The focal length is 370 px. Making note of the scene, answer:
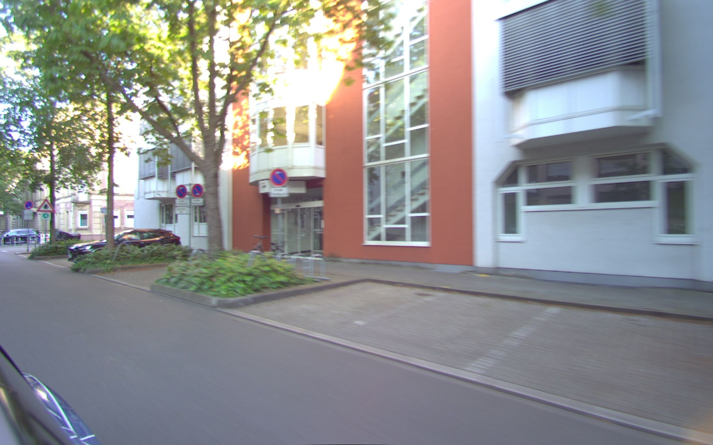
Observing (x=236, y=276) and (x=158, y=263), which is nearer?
(x=236, y=276)

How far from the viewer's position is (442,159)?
453 inches

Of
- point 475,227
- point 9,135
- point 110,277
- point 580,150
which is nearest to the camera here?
point 580,150

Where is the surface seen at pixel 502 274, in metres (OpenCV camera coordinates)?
(4.22, 1.44, 10.28)

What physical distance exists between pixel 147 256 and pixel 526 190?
46.1 ft

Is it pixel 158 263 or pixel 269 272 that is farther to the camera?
pixel 158 263

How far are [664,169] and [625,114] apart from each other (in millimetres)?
1778

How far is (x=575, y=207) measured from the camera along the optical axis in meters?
9.14

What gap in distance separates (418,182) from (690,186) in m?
7.85

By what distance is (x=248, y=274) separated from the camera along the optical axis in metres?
7.96

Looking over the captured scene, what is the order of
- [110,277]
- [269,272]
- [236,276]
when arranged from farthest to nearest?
1. [110,277]
2. [269,272]
3. [236,276]

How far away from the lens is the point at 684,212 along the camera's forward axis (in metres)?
9.16

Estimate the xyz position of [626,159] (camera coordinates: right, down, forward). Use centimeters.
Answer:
(637, -140, 857)

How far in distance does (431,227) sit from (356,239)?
315cm

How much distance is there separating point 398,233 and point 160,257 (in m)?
9.62

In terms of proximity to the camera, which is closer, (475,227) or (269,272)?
(269,272)

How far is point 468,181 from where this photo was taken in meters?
11.0

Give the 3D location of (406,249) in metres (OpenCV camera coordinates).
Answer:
(1.85, 0.92, 12.34)

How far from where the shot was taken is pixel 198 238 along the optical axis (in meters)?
21.4

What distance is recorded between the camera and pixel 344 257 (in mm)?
14199

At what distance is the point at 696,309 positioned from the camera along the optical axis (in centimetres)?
611

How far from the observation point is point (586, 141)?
28.9 ft

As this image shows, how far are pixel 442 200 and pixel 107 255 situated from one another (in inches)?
486
